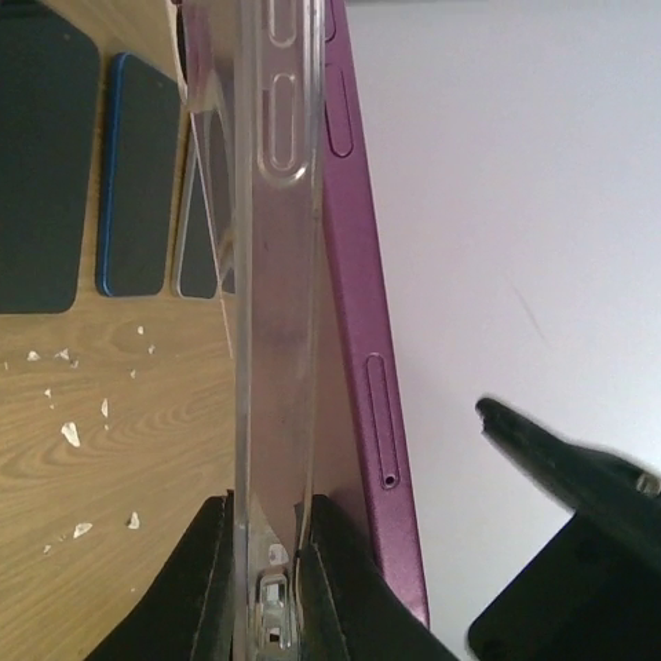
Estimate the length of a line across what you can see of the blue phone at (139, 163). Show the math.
Real span ≈ 14.4 cm
Endpoints: (131, 295), (146, 64)
Apparent span = √((146 - 131)² + (295 - 64)²) = 231 px
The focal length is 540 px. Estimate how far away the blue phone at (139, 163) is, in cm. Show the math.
Distance = focal length × real span / apparent span = 540 × 14.4 / 231 = 33.7 cm
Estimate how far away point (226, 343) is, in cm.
53.4
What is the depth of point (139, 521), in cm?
42.1
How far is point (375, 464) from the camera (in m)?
0.09
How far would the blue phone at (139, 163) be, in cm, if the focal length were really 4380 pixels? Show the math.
Distance = focal length × real span / apparent span = 4380 × 14.4 / 231 = 273.0 cm
